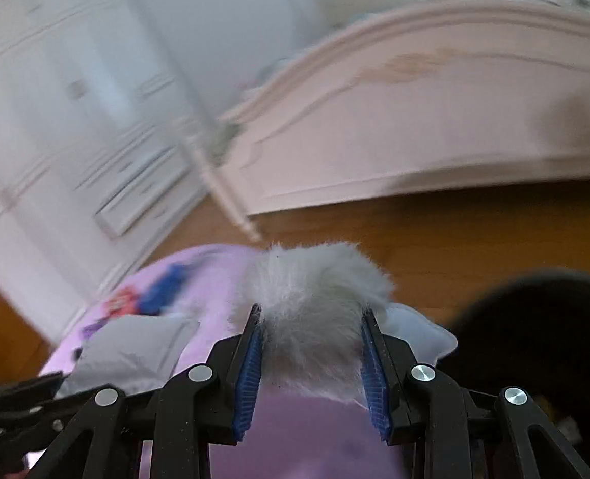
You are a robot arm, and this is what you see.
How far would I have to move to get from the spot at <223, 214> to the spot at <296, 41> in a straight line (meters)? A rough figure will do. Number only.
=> 1.87
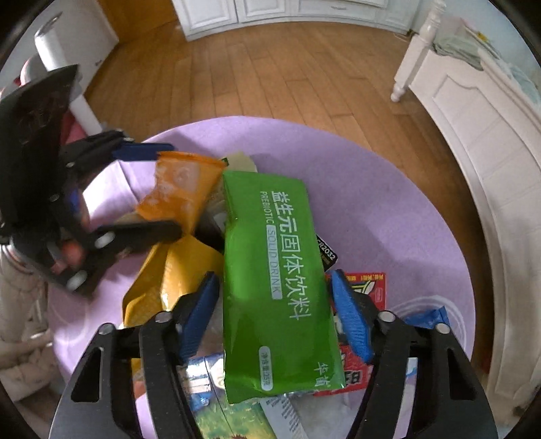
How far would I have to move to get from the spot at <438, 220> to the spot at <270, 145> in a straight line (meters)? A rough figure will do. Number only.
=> 0.20
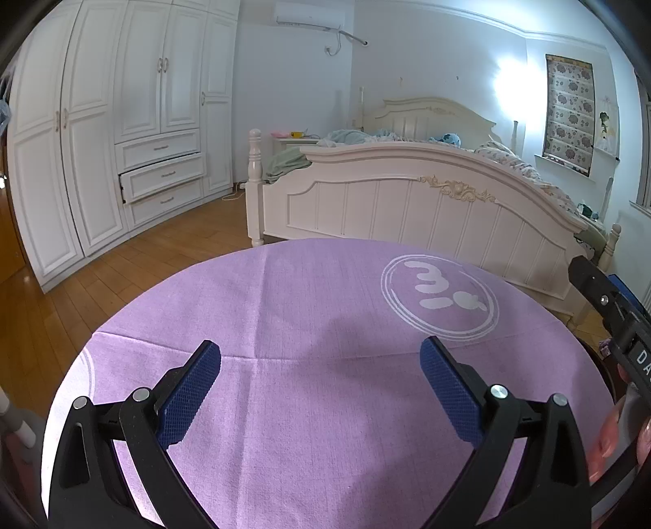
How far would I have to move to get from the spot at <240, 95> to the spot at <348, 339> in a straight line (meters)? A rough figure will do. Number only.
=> 2.91
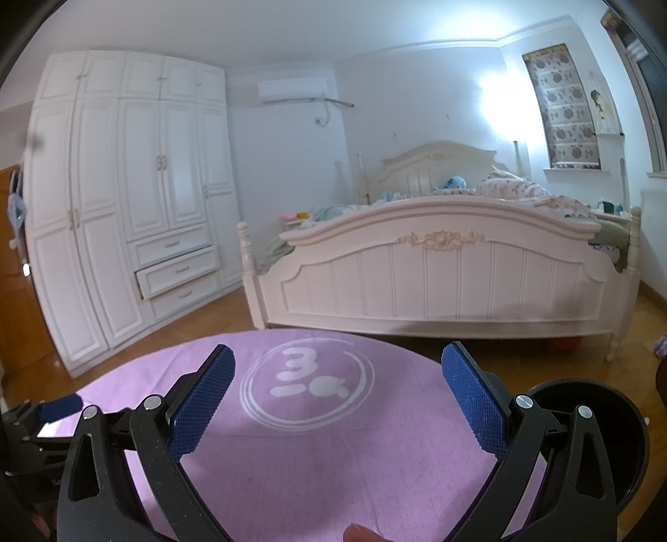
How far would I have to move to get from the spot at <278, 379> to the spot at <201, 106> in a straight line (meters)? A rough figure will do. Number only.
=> 2.96
